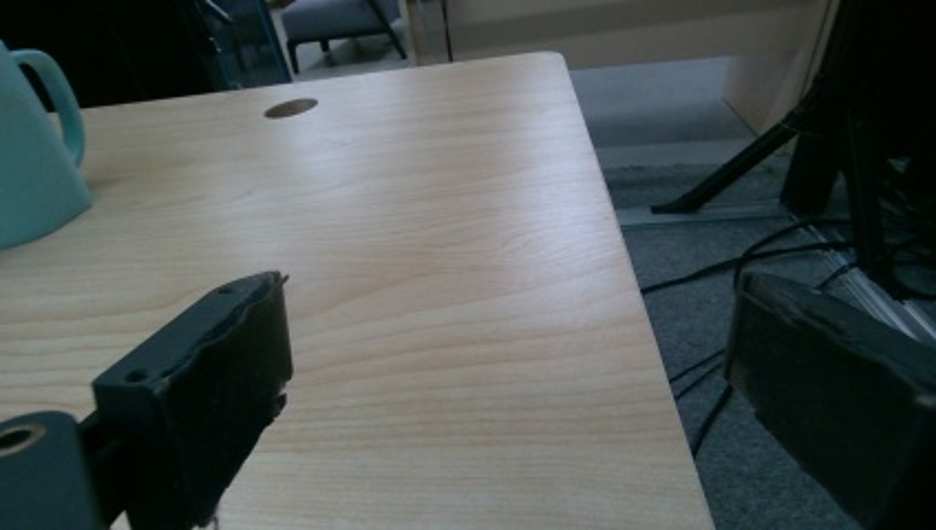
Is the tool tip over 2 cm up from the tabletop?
yes
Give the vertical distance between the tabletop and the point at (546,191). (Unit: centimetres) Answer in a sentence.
The point at (546,191) is 0.0 cm above the tabletop.
